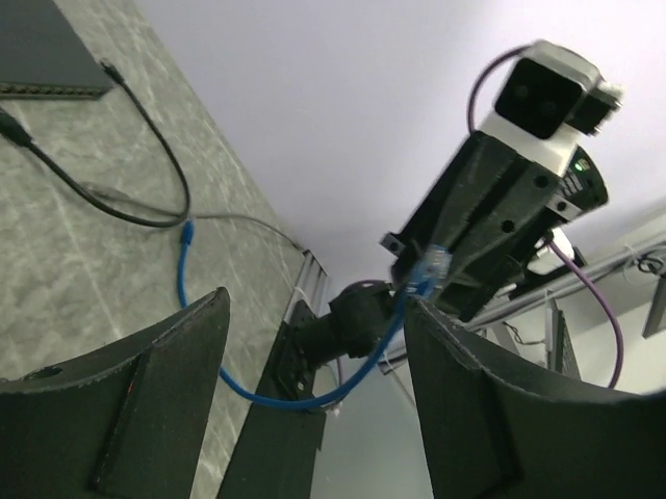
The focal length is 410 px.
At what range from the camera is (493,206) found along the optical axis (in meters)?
0.227

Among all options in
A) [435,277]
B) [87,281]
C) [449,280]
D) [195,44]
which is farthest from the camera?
[195,44]

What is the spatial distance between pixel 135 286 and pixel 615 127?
80.3 cm

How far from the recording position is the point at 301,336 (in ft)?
1.847

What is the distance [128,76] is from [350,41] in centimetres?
35.5

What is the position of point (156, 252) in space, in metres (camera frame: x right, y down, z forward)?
(-0.178, 0.000, 0.412)

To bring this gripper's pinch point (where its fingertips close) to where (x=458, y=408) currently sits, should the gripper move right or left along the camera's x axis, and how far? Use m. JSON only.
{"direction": "right", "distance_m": 0.033}

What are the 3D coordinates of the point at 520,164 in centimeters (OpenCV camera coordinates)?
(10.9, -5.0, 23.3)

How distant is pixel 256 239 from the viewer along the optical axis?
0.641 m

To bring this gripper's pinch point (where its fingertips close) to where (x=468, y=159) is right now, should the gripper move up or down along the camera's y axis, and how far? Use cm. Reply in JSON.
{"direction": "up", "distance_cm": 7.2}

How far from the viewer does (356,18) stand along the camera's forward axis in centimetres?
66.6

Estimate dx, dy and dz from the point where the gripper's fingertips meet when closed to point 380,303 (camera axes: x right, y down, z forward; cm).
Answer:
(6.8, 4.7, 37.2)

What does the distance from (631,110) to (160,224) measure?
78.5cm

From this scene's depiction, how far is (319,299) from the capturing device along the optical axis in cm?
76.0

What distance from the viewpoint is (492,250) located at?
234 mm

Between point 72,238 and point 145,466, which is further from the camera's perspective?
point 72,238

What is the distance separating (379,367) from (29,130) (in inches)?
28.28

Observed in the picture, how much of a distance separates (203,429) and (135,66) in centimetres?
58.6

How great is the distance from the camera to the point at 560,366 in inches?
26.24

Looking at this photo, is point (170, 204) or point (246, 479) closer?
point (246, 479)

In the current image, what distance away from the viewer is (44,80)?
1.135 ft

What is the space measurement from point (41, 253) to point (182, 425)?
0.261 meters

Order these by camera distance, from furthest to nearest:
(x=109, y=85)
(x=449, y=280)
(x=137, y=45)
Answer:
(x=137, y=45) → (x=109, y=85) → (x=449, y=280)

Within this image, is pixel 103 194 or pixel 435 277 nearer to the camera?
pixel 435 277

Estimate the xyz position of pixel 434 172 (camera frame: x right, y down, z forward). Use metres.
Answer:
(0.190, -0.148, 0.752)

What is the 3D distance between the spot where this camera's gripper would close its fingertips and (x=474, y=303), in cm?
13.6

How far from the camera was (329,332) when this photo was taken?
545 millimetres
